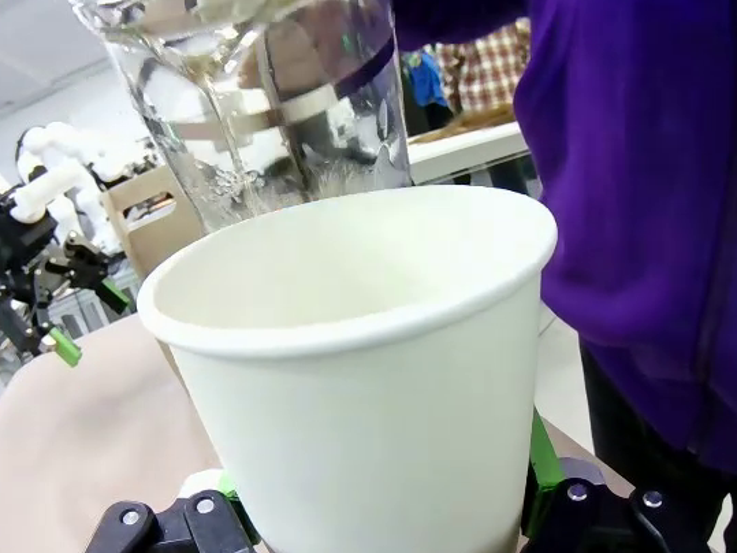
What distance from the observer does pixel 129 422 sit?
46.5 cm

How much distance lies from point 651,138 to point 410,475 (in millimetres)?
216

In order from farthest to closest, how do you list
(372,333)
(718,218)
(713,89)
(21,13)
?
(21,13), (718,218), (713,89), (372,333)

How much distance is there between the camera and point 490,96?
2272 millimetres

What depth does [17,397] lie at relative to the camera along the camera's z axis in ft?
2.02

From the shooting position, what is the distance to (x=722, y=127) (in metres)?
0.18

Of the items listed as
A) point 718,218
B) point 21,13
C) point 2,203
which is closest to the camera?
point 718,218

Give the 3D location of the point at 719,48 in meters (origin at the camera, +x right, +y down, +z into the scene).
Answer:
(0.153, -0.101, 0.162)

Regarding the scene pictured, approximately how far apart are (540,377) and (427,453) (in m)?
1.81

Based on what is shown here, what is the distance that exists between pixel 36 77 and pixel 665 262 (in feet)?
19.90

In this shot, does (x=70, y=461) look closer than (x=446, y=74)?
Yes

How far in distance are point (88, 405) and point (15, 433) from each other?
12.1 cm

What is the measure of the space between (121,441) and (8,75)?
5.23 m

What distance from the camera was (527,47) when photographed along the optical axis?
7.348ft

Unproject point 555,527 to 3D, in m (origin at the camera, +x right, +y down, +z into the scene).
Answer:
(0.036, 0.048, 0.082)

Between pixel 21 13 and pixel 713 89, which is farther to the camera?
pixel 21 13

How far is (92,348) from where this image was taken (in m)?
0.72

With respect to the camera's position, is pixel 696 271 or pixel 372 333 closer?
pixel 372 333

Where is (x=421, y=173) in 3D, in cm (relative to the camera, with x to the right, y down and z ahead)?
(17.4, -33.8, 160.8)

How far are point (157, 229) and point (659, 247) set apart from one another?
1.510 ft

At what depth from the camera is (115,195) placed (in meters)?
0.46

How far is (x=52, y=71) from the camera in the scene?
14.862 ft

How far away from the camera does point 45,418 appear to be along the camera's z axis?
1.720 feet
